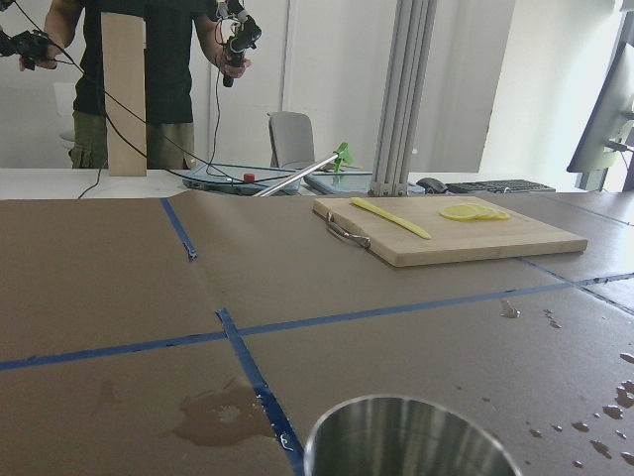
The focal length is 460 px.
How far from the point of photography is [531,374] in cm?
34.9

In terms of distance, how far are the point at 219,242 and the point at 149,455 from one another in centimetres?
32.6

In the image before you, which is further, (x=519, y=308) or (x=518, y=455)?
(x=519, y=308)

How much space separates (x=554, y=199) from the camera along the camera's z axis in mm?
987

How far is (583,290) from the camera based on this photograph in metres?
0.520

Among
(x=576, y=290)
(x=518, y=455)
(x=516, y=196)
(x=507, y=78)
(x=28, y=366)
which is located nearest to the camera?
(x=518, y=455)

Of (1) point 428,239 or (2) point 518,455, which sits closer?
(2) point 518,455

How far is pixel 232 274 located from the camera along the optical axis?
1.530ft

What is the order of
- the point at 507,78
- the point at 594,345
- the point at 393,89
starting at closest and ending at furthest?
the point at 594,345, the point at 393,89, the point at 507,78

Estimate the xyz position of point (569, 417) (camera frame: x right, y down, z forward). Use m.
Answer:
(0.167, 0.117, 0.304)

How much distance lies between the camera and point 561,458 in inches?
10.57

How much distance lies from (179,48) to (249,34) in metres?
0.399

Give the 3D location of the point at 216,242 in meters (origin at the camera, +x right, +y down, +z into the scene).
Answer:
(-0.120, 0.002, 0.546)

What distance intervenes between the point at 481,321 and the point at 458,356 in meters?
0.073

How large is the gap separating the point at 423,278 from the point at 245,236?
0.223m

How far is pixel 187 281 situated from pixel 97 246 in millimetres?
131

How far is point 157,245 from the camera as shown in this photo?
1.701 feet

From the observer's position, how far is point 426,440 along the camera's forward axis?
0.893 feet

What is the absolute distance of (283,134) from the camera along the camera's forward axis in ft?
6.990

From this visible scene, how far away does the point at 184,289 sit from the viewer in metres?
0.426

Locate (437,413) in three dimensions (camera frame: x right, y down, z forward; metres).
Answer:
(0.077, 0.111, 0.297)

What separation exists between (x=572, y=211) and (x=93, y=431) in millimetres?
911

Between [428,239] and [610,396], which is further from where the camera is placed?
[428,239]
